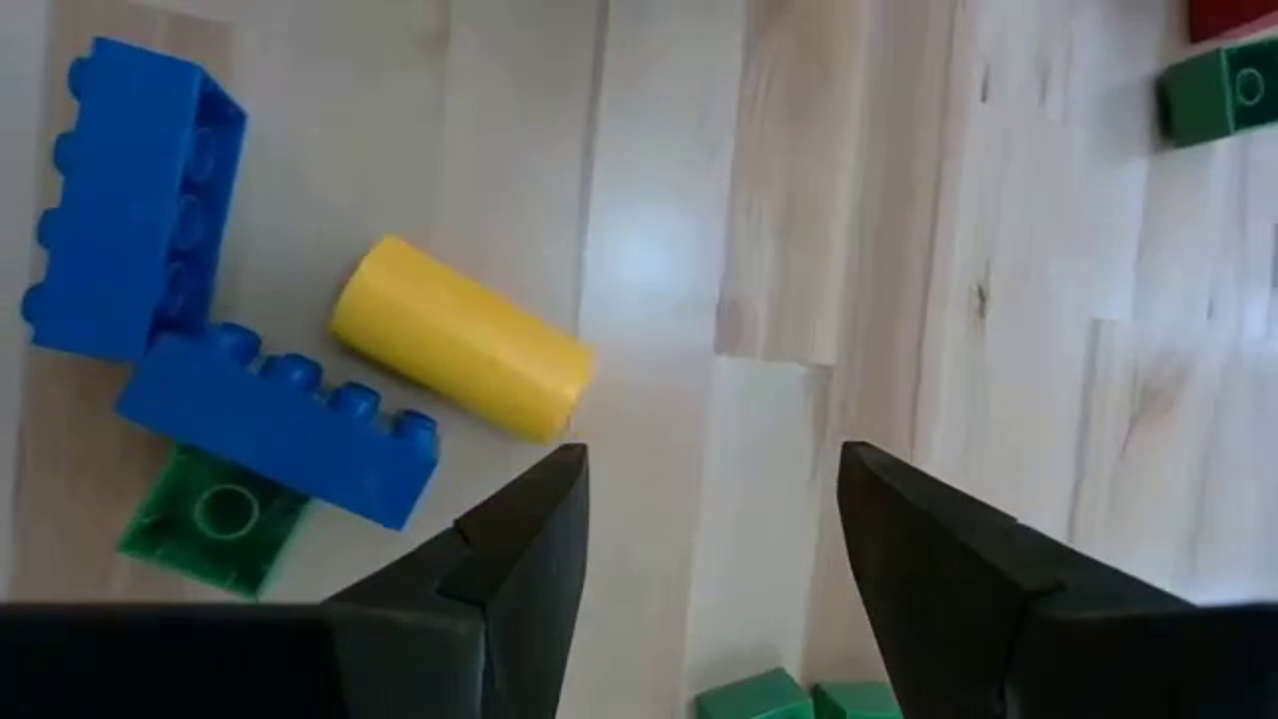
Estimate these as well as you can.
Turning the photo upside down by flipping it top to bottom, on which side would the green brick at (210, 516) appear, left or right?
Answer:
Left
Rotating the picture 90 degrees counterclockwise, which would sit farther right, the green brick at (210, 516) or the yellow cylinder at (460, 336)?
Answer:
The green brick
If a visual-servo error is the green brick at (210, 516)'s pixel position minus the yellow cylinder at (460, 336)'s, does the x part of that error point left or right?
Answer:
Left
